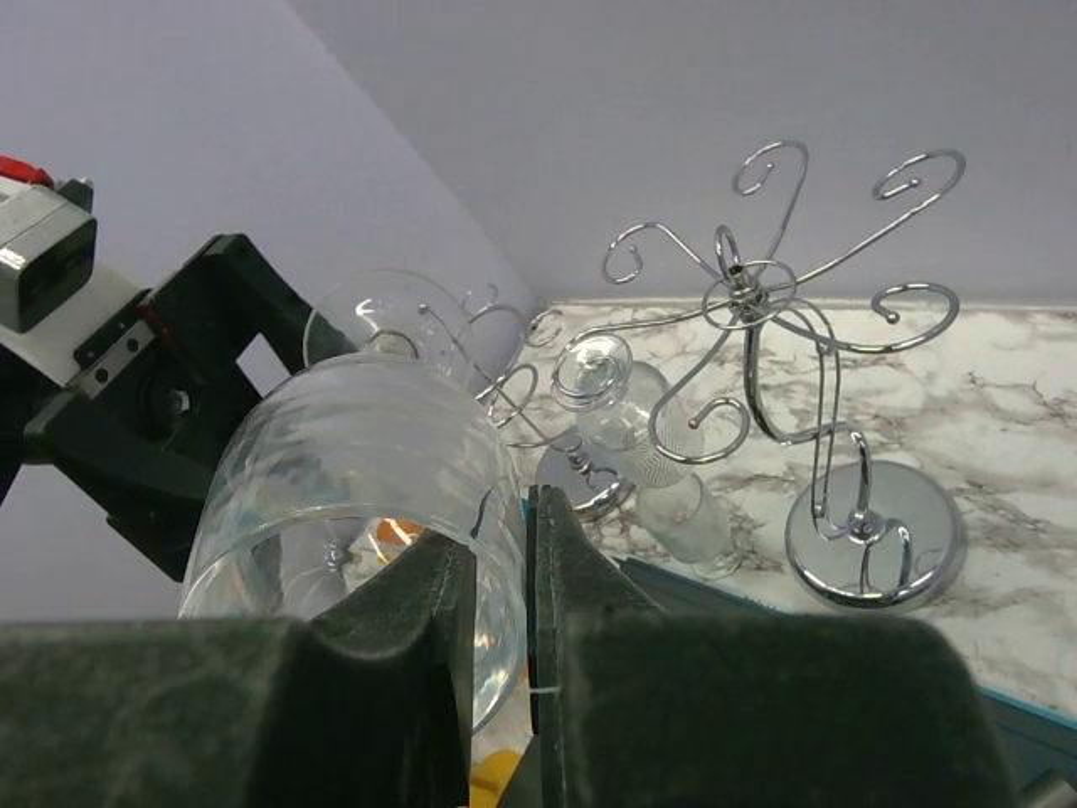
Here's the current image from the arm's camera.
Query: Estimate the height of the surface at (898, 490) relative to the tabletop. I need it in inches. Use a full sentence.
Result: Relative to the tabletop, the height of the surface at (898, 490) is 0.7 inches.
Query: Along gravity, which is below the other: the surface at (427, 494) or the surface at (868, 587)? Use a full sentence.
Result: The one that's lower is the surface at (868, 587).
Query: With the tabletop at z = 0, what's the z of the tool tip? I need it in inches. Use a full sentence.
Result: The tool tip's height over the tabletop is 19.2 inches.
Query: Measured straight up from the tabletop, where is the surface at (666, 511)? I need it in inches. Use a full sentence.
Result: Measured up from the tabletop, the surface at (666, 511) is at 4.8 inches.
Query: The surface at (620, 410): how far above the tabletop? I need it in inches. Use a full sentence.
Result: Relative to the tabletop, the height of the surface at (620, 410) is 12.2 inches.
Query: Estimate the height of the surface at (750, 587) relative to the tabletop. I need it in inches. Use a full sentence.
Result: The surface at (750, 587) is 0.0 inches above the tabletop.
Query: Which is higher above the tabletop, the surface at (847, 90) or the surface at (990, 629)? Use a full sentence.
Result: Of the surface at (847, 90) and the surface at (990, 629), the surface at (847, 90) is higher.
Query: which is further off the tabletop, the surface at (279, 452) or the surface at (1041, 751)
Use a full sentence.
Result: The one that's higher is the surface at (279, 452).
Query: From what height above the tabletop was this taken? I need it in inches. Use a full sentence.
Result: The camera is 23.1 inches above the tabletop.
